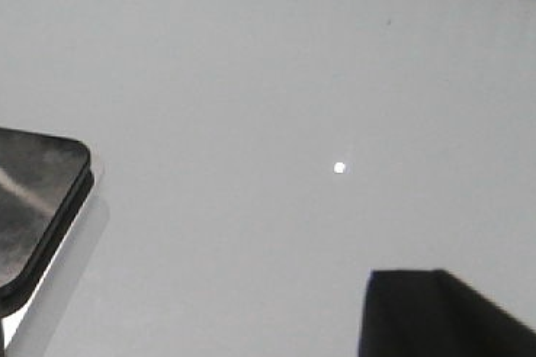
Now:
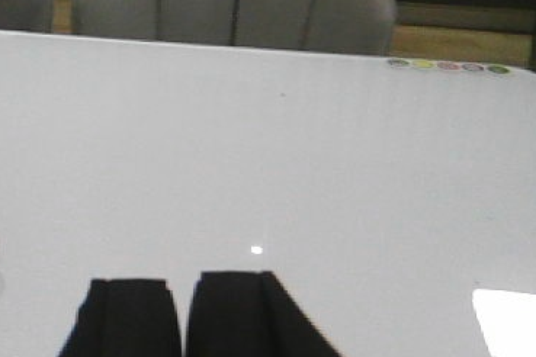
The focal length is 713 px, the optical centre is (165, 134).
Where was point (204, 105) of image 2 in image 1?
[305, 30]
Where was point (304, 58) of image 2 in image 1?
out of view
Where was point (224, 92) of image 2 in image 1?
[327, 16]
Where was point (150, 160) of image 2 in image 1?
[249, 89]
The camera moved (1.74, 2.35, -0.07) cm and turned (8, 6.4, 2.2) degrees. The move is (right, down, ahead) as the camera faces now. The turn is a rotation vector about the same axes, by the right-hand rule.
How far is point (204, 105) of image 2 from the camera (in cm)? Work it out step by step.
In image 1: (305, 30)
Lens distortion: small
With the camera's turn undone = (305, 30) rotated by (-8, -6.4, -2.2) degrees = (220, 128)
Parallax in y = 128 - 105 = 23 px
Pixels from centre = 128 - 134 = -6 px
Depth = (focal length × move down - pixels from centre × move ahead) / parallax = (713 × 2.35 - (-6) × (-0.07)) / 23 = (1675.55 - 0.42) / 23 = 1675.13 / 23 = 72.8 cm
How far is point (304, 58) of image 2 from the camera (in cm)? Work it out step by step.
In image 1: out of view, so can't triangulate
Depth ≈ 83.6 cm
